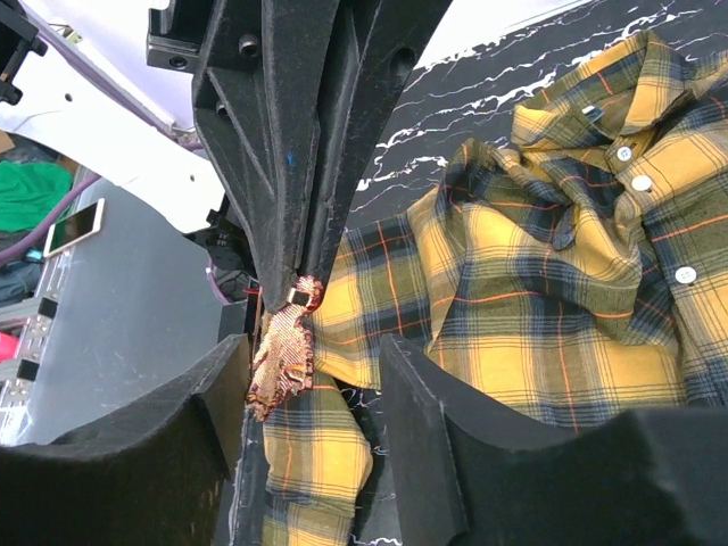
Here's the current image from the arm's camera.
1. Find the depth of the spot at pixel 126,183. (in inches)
16.7 in
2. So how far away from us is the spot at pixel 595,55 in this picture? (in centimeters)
53.1 cm
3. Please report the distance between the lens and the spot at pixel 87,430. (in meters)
0.073 m
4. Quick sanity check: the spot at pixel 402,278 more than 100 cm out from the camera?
nope
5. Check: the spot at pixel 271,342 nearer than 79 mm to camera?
nope
